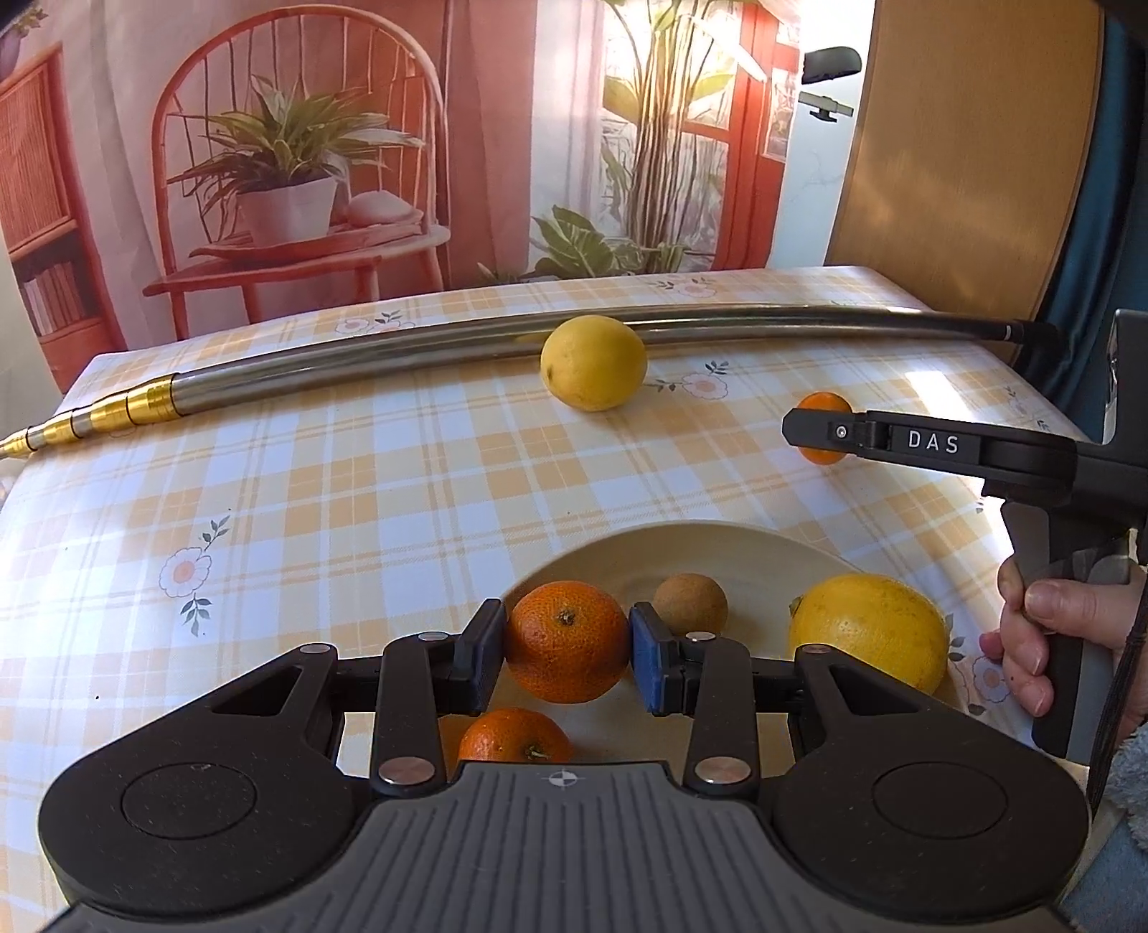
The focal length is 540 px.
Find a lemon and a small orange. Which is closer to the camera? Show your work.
Lemon: pixel (592, 357), depth ≈ 28.0 cm
Small orange: pixel (567, 633), depth ≈ 12.9 cm
Compare the depths: 12.9 < 28.0
Closer: small orange
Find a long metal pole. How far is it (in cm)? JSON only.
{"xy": [173, 396], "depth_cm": 28.3}
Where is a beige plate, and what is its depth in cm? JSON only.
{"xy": [759, 568], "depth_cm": 21.0}
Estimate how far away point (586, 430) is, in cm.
29.9
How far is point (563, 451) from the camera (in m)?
0.286
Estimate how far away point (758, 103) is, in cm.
59.6
